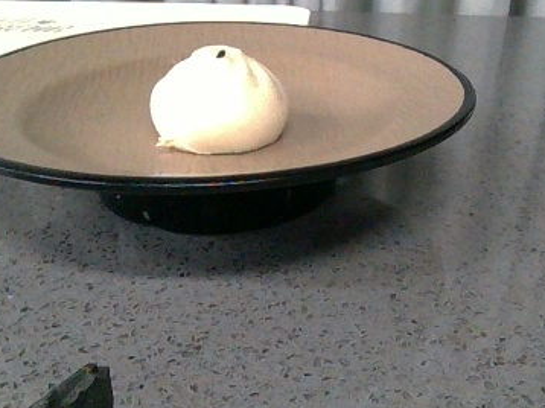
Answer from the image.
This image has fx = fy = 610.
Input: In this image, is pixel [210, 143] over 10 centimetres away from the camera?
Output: Yes
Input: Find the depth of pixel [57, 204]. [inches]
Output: 10.8 inches
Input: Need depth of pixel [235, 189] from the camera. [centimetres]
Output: 18.5 centimetres
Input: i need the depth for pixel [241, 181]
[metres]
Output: 0.184 metres
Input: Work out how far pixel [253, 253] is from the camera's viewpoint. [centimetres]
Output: 23.3 centimetres
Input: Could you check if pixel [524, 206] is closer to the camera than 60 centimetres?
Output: Yes
